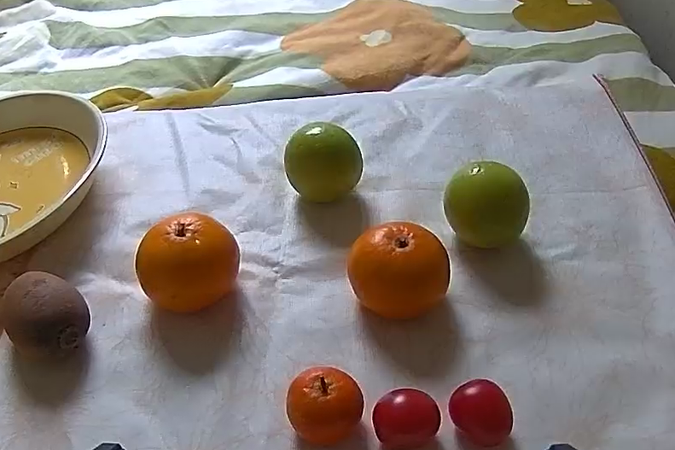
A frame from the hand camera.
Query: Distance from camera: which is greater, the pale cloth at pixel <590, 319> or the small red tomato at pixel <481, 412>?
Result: I think the pale cloth.
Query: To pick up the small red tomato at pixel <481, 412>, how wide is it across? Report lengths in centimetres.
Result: About 3.0 cm across.
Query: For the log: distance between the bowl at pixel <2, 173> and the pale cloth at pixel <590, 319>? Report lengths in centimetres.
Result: Just about 44.8 cm.
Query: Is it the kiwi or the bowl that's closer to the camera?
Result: The kiwi is closer.
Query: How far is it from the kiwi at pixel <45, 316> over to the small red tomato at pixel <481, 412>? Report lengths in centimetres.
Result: Roughly 24.2 cm in a straight line.
